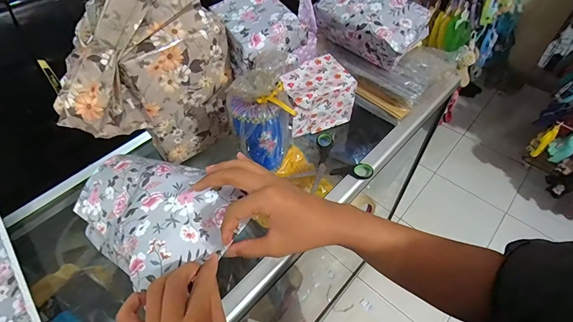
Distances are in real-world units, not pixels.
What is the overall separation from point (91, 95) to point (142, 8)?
0.136 m

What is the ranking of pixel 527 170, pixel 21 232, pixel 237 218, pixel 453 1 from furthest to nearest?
pixel 527 170, pixel 453 1, pixel 21 232, pixel 237 218

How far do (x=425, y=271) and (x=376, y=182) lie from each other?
635 millimetres

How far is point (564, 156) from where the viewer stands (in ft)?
4.659

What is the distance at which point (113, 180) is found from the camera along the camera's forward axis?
0.461 meters

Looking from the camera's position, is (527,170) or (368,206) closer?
(368,206)

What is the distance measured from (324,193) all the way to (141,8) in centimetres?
50.8

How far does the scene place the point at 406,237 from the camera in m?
0.376

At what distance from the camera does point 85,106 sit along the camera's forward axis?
0.425 m

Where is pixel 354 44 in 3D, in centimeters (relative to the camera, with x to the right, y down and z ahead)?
(13.6, -23.3, 63.0)

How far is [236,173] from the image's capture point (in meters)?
0.357

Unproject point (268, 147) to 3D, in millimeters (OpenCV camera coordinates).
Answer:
(-29, -21, 505)

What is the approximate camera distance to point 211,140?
1.945 feet

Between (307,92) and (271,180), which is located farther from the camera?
(307,92)

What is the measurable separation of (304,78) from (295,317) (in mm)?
1122

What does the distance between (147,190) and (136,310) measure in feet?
0.523

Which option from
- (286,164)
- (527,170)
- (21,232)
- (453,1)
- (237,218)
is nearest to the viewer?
(237,218)

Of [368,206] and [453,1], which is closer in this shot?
[368,206]

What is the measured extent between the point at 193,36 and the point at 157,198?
0.753 ft

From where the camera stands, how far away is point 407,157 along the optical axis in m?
0.909

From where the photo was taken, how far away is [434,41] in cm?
132.9

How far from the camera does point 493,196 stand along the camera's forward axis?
168.9cm

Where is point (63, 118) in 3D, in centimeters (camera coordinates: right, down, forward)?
(-30.6, -5.9, 43.3)
